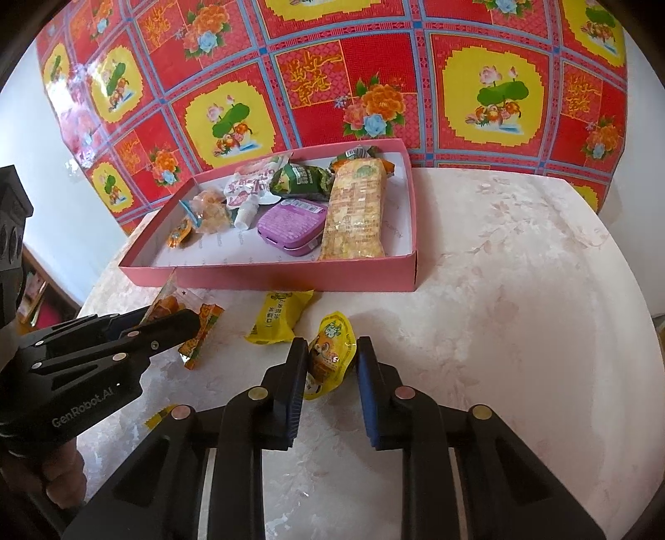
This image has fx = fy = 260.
Q1. What's the depth to the yellow wrapped candy at pixel x=279, y=318? No need to be exact.
A1. approximately 5 inches

Q2. Tell me how far into the scene the yellow jelly cup at pixel x=333, y=353 sits, measured from the camera. No need to be exact.
A2. approximately 4 inches

Q3. From the yellow jelly cup at pixel x=333, y=353, how far is pixel x=299, y=215? No need to be exact.
A3. approximately 5 inches

Q4. Distance of pixel x=304, y=372 from the lens? No need to be exact.
A4. approximately 4 inches

Q5. Is it more than 6.4 inches from the camera to pixel x=312, y=463?
A5. no

Q6. Note to self: check how much farther pixel x=299, y=215 is from the camera than pixel x=532, y=324. No need to be exact.
A6. approximately 3 inches

Q7. Pixel x=178, y=251 and pixel x=250, y=279: which is further from the camera?
A7. pixel x=178, y=251

